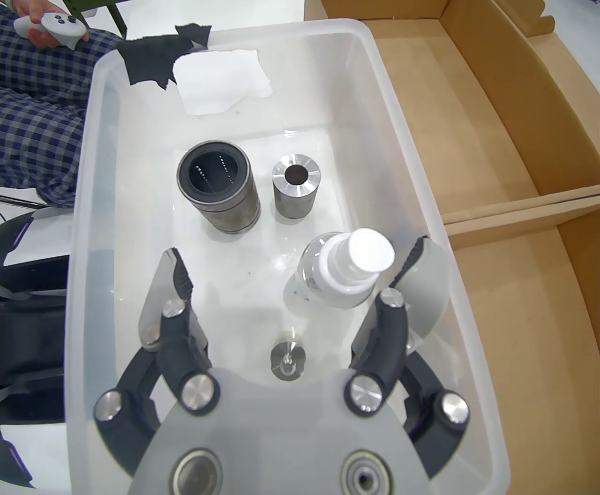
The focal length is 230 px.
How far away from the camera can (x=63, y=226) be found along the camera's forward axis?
461 mm

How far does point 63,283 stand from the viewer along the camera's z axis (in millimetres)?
505

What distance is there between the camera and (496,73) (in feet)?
0.785

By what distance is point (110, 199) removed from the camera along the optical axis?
0.471 ft

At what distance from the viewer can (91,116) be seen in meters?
0.134

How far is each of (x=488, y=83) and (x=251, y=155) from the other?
306mm

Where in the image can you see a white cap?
[345, 272]

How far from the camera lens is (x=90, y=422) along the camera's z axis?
0.306 feet

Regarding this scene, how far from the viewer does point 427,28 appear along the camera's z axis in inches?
11.32

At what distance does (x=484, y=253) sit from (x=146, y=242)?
323mm

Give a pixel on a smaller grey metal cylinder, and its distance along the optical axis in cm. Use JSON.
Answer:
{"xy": [297, 192], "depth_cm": 16.9}

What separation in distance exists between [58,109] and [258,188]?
43.6cm

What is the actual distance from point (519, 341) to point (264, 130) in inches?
12.65

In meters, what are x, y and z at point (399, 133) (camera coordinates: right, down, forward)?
(0.065, -0.063, 0.130)

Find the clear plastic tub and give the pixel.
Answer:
[90,187]

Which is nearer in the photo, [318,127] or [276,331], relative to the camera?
[276,331]

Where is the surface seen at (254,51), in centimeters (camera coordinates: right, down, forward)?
(-2.6, -14.0, 16.0)

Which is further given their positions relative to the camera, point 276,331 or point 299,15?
point 299,15

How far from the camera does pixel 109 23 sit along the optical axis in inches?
43.12

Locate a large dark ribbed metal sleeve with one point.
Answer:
(218, 185)

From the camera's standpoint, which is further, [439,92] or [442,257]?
[439,92]
